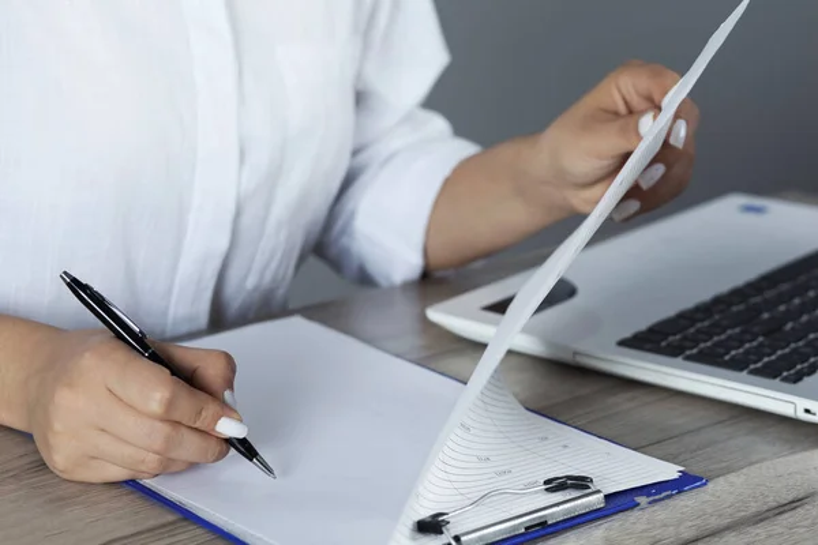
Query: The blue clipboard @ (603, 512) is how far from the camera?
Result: Approximately 88.5 centimeters.
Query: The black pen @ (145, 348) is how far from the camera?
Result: Approximately 93.0 centimeters.
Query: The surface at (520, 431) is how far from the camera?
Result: Approximately 95.2 centimeters.
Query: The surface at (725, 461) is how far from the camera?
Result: Approximately 95.0 centimeters.
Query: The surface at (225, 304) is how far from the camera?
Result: Approximately 130.3 centimeters.
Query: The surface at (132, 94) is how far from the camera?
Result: Approximately 115.1 centimeters.
